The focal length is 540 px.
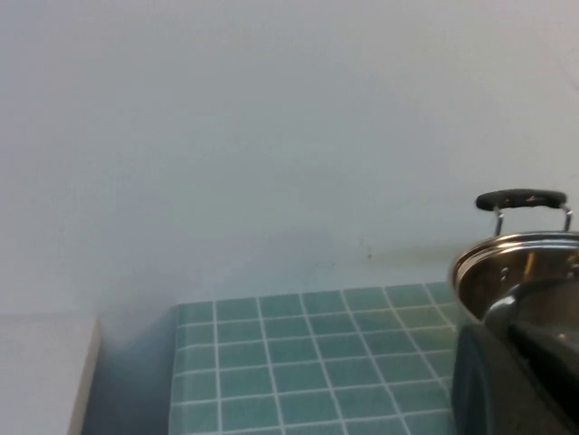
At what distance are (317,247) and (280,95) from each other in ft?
0.585

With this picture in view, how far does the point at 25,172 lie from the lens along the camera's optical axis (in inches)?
21.33

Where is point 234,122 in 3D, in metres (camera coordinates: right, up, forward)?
(-0.052, 0.103, 0.552)

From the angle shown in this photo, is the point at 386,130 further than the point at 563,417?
Yes

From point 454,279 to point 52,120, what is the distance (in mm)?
394

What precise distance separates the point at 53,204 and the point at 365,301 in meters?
0.355

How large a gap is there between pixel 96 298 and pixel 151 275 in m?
0.066

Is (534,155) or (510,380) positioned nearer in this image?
(510,380)

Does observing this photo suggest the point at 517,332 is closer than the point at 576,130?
Yes

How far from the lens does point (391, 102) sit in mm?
567

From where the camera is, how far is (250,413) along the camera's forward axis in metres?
0.469

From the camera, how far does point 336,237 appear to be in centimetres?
62.1

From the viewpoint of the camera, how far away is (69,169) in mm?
547

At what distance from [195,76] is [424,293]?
359 millimetres

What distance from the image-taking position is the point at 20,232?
56.6 cm

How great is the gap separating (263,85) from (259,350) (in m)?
0.264

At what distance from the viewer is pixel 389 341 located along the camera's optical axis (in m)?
0.562

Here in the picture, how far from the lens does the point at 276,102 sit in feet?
1.805

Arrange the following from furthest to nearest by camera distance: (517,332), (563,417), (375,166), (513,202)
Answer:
(375,166)
(513,202)
(517,332)
(563,417)

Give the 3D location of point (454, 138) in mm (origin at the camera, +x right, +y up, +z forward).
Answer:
(182, 94, 593)

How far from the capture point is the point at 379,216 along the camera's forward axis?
61.8cm

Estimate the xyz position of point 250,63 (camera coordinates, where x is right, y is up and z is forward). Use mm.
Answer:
(-35, 156, 532)

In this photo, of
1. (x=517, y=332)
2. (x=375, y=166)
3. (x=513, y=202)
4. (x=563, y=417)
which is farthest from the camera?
(x=375, y=166)
